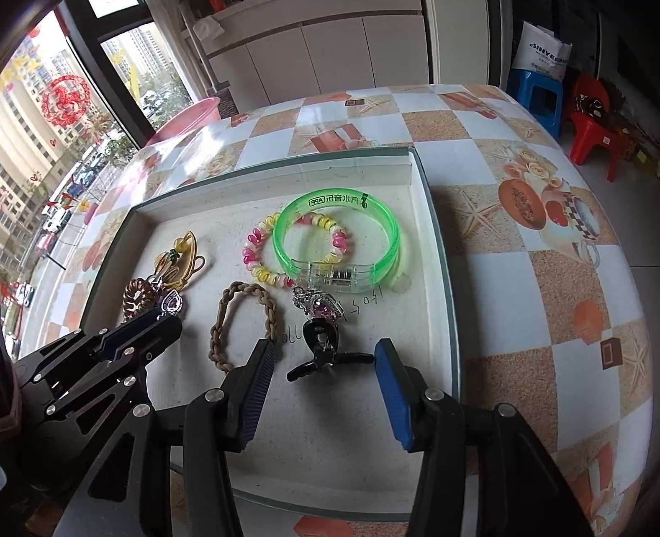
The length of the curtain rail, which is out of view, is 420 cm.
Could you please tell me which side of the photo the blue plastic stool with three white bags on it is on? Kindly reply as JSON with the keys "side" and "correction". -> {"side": "right", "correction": "There is only one white bag visible on the blue stool, not three."}
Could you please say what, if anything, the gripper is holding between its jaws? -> The gripper does not appear to be holding anything, as its jaws are open.
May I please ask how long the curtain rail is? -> The curtain rail is 420 cm long.
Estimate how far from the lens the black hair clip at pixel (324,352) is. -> 119 millimetres
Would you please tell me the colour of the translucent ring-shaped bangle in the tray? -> The translucent bangle is bright green.
